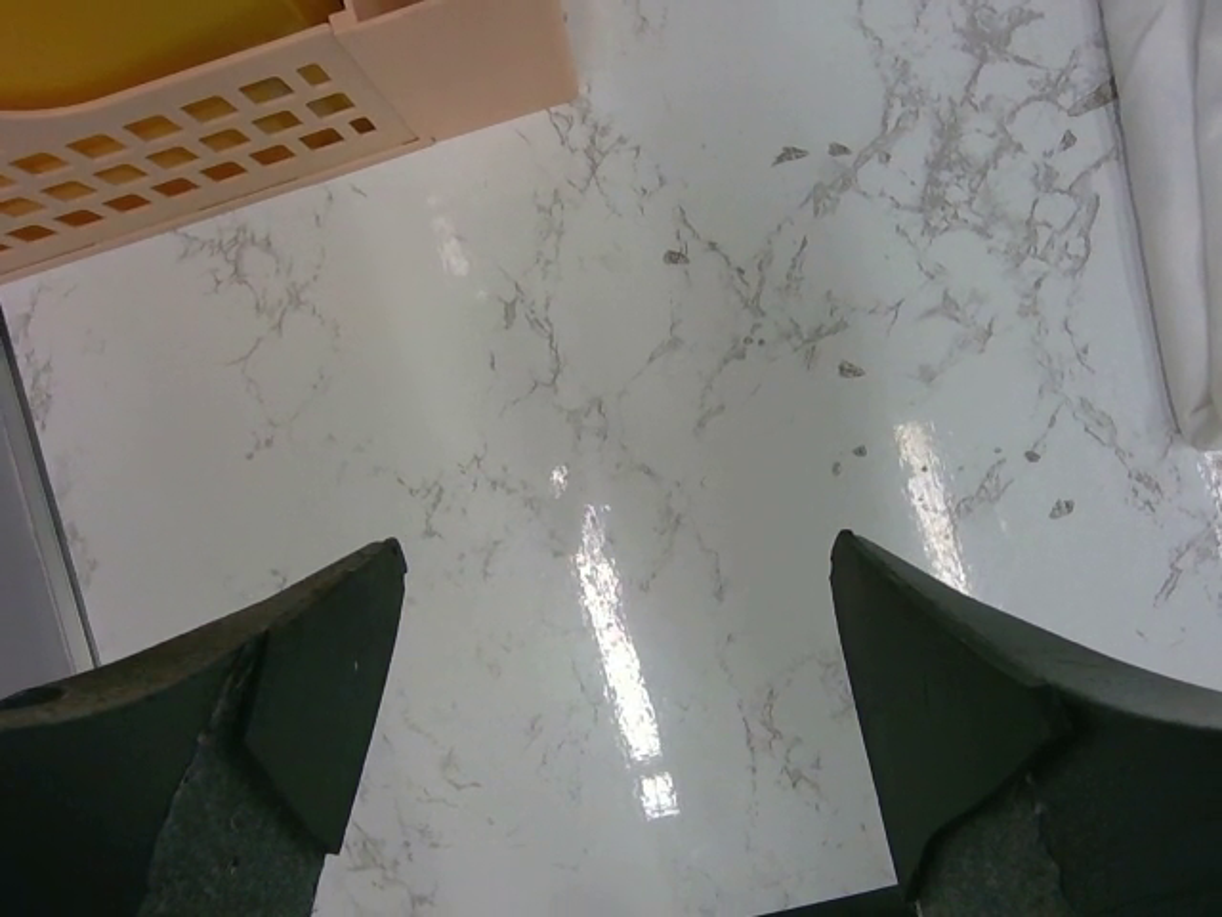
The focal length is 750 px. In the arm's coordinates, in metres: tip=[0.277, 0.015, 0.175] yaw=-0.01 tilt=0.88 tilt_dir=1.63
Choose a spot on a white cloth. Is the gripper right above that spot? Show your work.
White cloth: at (1165, 42)
Going straight down, the gripper lands at: (649, 506)
Gap right in the picture: about 0.201 m
Gap up in the picture: about 0.180 m
Picture right, in the arm's axes = (cos(yaw), sin(yaw)) = (cos(-0.01), sin(-0.01)) = (1.000, -0.010)
Picture up, in the arm's axes = (-sin(yaw), cos(yaw)) = (0.010, 1.000)
Move = gap right * picture right + gap up * picture up = 0.201 * (1.000, -0.010) + 0.180 * (0.010, 1.000) = (0.203, 0.178) m
New position = tip + move = (0.277, 0.015) + (0.203, 0.178) = (0.480, 0.193) m
Length of the move = sqrt(0.203^2 + 0.178^2) = 0.270 m
Lined up (within 0.02 m)? 0.270 >= 0.02, so no
